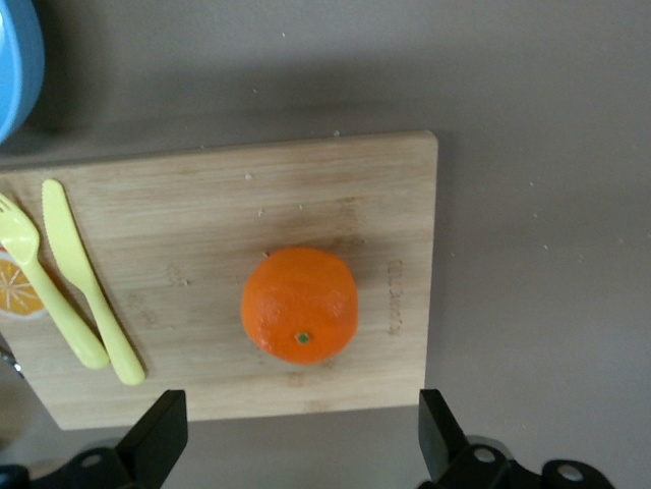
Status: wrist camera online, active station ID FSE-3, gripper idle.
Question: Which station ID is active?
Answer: FSE-3

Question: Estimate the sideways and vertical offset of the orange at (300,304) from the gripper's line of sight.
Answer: 6 millimeters left; 26 millimeters up.

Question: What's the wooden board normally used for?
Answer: It's normally used as a surface for cutting and preparing food.

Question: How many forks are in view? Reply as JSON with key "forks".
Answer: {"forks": 1}

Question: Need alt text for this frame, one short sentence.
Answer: A wooden board on a grey surface holds a whole orange fruit and pale yellow utensils, with black gripper fingers at the bottom edge.

